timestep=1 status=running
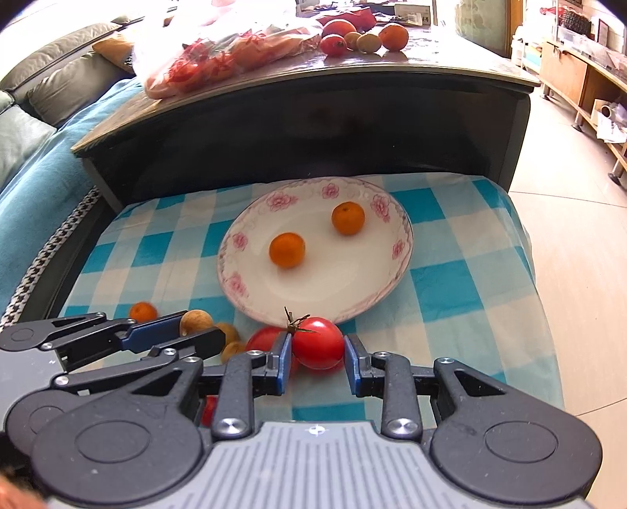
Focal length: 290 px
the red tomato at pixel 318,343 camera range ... 13.2 cm
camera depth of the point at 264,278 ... 27.6 cm
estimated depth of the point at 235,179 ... 37.3 cm
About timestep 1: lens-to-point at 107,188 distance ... 39.3 cm
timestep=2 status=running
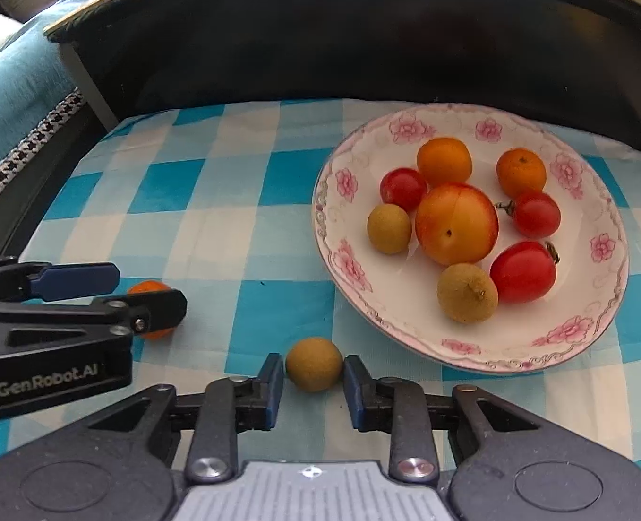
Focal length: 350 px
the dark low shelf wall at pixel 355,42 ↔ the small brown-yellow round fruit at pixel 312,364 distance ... 22.9 cm
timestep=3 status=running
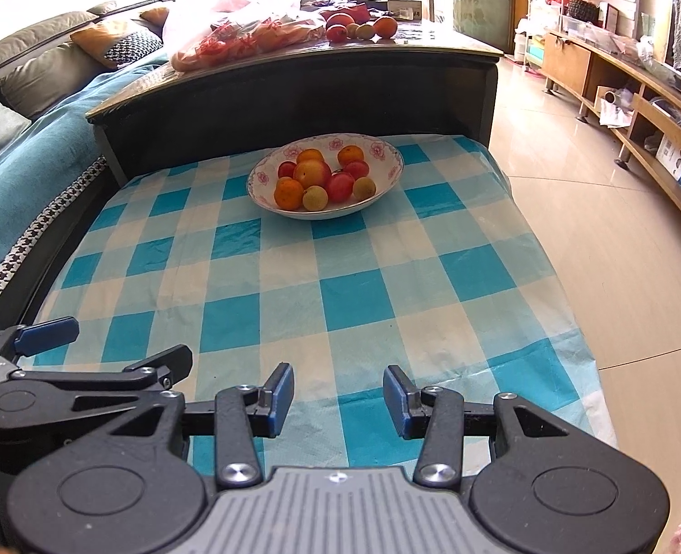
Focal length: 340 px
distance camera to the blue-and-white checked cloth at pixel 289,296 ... 29.8 cm
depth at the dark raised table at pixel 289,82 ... 40.8 cm
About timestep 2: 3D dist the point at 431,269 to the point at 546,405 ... 9.5 cm
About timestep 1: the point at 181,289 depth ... 29.6 cm
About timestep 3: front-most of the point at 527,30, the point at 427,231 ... the point at 427,231
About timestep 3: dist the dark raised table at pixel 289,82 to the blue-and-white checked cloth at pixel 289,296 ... 30.7 cm
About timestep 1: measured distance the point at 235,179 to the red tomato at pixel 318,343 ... 31.0 cm
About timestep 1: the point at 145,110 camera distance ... 28.6 cm
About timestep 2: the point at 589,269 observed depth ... 15.4 cm
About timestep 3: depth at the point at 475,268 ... 28.9 cm
